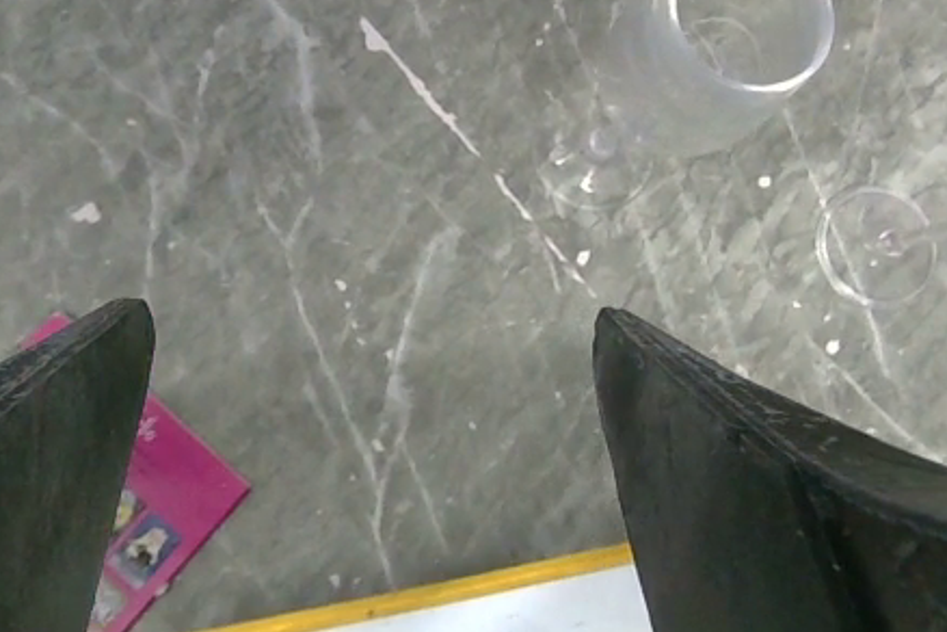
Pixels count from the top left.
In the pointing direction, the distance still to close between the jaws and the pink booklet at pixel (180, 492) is eight centimetres.
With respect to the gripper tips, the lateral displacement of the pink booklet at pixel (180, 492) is ten centimetres to the left.
